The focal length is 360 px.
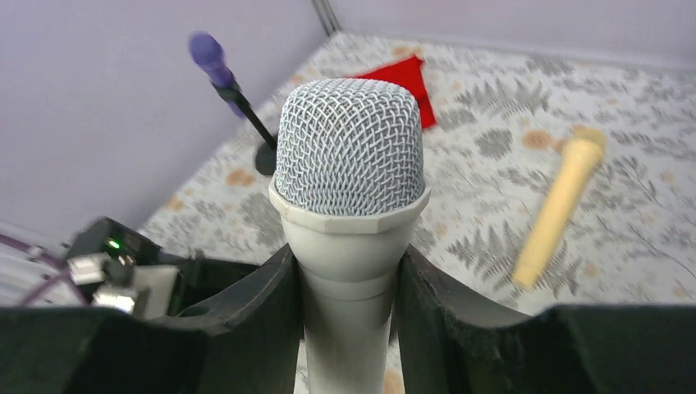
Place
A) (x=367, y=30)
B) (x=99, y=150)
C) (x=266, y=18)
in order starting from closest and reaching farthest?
(x=99, y=150) → (x=266, y=18) → (x=367, y=30)

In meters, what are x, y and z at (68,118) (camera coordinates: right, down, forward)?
(-0.510, -0.149, 0.632)

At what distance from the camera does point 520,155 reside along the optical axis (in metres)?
0.53

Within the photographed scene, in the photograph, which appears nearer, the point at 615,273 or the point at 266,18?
the point at 615,273

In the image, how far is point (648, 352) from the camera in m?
0.03

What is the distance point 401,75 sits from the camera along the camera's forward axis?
0.69 m

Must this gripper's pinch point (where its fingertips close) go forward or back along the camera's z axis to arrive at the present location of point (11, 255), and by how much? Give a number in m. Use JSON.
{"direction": "forward", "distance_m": 0.187}

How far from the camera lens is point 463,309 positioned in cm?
7.4

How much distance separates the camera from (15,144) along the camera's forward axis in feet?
1.95

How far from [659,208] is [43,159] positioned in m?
0.95

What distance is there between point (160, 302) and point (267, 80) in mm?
728

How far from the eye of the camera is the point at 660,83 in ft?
1.69

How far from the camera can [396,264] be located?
0.376 ft

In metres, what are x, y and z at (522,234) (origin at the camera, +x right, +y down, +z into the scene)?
(0.222, 0.043, 0.461)

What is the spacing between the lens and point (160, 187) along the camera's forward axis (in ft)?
2.62

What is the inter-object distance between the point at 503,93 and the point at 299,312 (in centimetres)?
60.7

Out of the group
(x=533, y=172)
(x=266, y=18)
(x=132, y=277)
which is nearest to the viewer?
(x=132, y=277)

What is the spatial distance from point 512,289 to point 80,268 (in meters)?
0.43

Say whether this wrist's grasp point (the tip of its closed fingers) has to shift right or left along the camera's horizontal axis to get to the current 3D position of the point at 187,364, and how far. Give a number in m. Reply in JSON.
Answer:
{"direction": "left", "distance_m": 0.021}

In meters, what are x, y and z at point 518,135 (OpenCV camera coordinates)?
(0.260, -0.103, 0.550)

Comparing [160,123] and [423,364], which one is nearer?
[423,364]

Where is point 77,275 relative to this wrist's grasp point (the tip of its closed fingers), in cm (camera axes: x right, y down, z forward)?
(-19.3, 3.4, 9.9)

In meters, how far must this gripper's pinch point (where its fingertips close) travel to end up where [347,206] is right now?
0.06

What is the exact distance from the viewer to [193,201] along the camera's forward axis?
74.0 cm

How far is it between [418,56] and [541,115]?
30.3 cm

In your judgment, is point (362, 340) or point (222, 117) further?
point (222, 117)
